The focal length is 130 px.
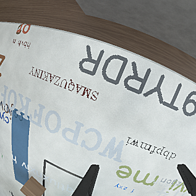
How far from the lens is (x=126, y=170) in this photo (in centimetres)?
13.1

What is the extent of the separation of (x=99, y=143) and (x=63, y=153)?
4.8 cm

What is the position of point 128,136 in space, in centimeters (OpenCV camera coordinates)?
(2.9, 3.8, 12.5)

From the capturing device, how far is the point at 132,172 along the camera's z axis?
0.427 ft

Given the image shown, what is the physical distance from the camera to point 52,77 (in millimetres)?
135

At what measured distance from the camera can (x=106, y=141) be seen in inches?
5.17

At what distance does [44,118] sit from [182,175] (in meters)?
0.147

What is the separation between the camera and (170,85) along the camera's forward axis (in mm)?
110

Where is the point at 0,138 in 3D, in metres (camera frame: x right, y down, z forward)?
(-0.164, 0.059, 0.173)

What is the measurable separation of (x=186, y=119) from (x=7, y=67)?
0.224m

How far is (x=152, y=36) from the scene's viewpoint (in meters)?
0.704

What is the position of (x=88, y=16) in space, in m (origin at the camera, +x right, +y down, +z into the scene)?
(-0.086, -0.536, 0.774)

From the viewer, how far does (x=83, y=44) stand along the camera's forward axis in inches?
4.86

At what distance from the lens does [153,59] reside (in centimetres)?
72.1

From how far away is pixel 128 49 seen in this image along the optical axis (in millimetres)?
748
